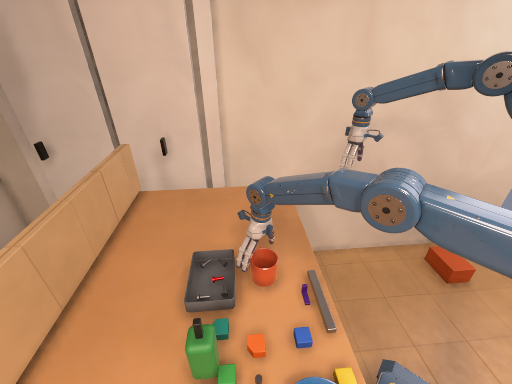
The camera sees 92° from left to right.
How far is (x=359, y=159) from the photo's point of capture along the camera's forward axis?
0.988 m

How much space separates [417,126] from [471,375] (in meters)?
1.497

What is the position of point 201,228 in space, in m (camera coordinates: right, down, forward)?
(-0.227, 0.152, 1.028)

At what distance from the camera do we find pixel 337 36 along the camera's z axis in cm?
137.7

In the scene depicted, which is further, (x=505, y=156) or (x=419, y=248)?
(x=419, y=248)

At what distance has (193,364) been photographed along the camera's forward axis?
1.694 feet

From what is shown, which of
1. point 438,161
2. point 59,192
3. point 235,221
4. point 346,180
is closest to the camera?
point 346,180

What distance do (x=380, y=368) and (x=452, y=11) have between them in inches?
76.76

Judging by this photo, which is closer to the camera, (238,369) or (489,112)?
(238,369)

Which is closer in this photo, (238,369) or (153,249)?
(238,369)

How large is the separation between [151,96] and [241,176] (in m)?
0.748

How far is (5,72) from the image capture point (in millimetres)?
1248

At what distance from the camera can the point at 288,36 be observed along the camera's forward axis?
1.358 meters

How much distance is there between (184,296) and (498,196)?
261.2 cm

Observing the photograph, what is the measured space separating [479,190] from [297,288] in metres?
2.123

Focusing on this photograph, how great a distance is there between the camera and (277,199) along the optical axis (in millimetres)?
602

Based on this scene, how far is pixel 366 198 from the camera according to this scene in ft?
1.427

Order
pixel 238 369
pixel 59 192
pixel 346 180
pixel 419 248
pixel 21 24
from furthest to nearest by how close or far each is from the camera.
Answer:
pixel 419 248
pixel 59 192
pixel 21 24
pixel 238 369
pixel 346 180

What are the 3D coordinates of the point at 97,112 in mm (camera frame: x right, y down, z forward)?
(-884, -444, 1379)

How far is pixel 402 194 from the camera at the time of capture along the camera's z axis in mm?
393

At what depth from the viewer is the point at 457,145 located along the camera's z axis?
178.7 cm

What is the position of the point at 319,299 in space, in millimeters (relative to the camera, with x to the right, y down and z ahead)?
(184, 311, 715)

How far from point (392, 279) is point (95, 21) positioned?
247.5cm
